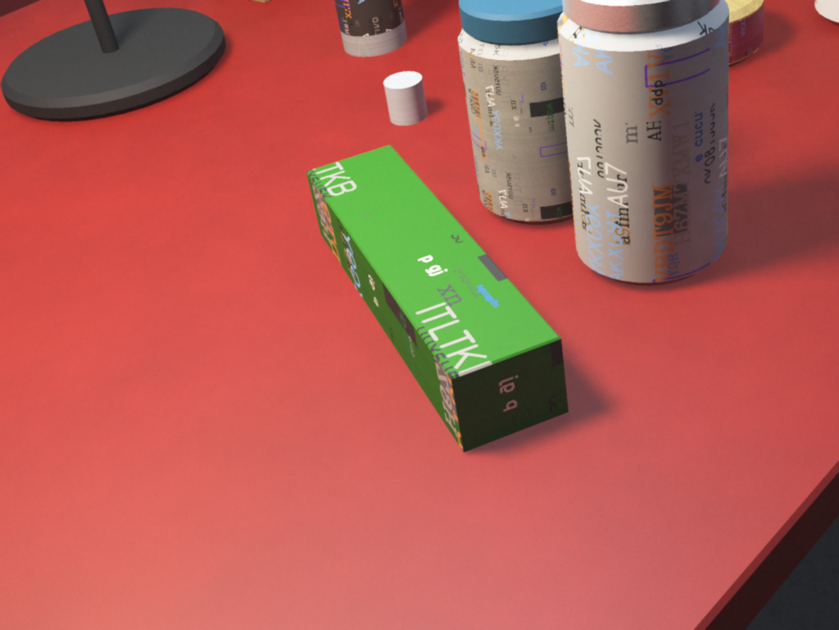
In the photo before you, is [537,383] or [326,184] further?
[326,184]

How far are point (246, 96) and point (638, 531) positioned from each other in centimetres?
46.9

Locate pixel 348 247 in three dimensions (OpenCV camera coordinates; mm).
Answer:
(-34, -32, 546)

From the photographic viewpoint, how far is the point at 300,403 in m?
0.500

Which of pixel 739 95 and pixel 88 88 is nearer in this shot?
pixel 739 95

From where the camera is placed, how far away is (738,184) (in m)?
0.590

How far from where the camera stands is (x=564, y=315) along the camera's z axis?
1.715 feet

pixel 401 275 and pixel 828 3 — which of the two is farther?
pixel 828 3

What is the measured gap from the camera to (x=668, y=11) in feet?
1.478

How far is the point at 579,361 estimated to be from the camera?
0.495 meters

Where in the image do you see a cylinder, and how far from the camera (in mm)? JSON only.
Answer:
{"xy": [405, 98], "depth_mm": 691}

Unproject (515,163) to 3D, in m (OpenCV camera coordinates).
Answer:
(0.047, -0.074, 0.563)

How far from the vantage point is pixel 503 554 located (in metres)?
0.413

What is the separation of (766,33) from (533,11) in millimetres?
273

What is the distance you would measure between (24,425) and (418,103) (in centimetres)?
30.9

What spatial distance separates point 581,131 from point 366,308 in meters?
0.134

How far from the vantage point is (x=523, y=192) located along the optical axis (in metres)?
0.571

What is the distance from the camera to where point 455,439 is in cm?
46.3
